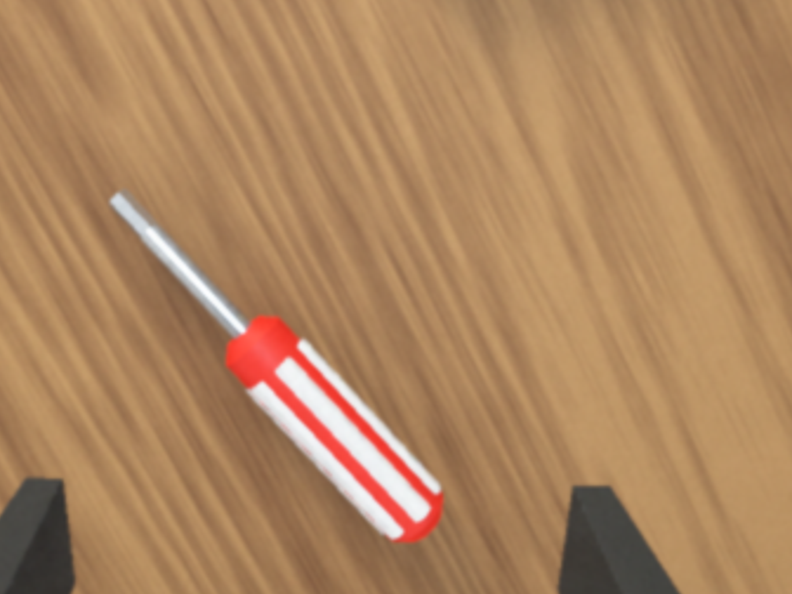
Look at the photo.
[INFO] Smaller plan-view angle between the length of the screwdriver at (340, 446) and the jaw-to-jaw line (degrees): 47 deg
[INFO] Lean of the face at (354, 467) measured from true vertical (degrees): 82 deg
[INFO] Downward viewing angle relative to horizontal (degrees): 79 deg
